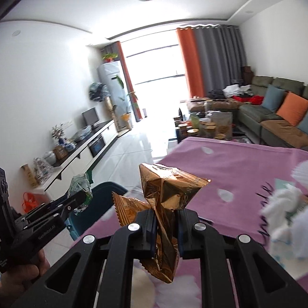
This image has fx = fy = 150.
Seen from the camera, the bin at (98, 206) lies at a depth of 0.44 meters.
Between point (154, 95) and the crumpled gold foil wrapper at (169, 192), the one that comes first in depth is the crumpled gold foil wrapper at (169, 192).
The distance of the bin at (98, 206) from the crumpled gold foil wrapper at (169, 192) is about 0.43 meters.
As for point (268, 170) and point (245, 55), the farther away is point (245, 55).
The range from the camera to point (259, 135) is 1.42 meters.
